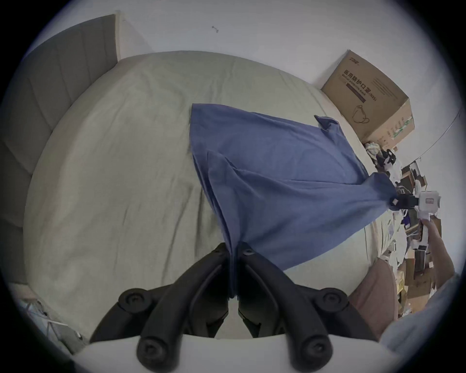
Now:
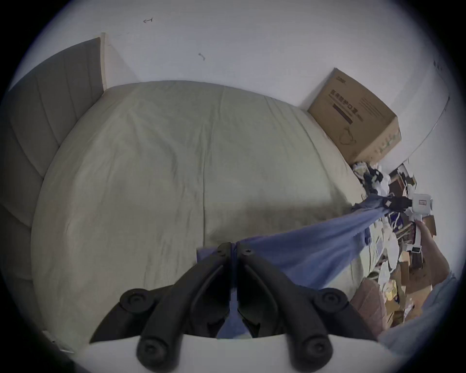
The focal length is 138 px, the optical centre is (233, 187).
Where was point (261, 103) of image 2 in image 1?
[273, 73]
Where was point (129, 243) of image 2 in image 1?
[122, 166]
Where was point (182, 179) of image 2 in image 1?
[189, 113]
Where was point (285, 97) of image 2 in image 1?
[298, 73]
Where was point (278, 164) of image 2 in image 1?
[288, 117]
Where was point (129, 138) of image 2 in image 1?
[141, 87]
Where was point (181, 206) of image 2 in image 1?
[184, 133]
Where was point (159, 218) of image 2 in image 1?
[159, 142]
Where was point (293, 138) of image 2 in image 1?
[305, 103]
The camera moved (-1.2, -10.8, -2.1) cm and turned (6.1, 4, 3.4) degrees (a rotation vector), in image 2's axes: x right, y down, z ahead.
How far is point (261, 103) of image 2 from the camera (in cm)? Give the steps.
In image 1: (273, 73)
Lens distortion: too large to triangulate
Depth ≈ 67.6 cm
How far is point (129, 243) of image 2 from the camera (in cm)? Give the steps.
In image 1: (122, 166)
Lens distortion: too large to triangulate
Depth ≈ 19.4 cm
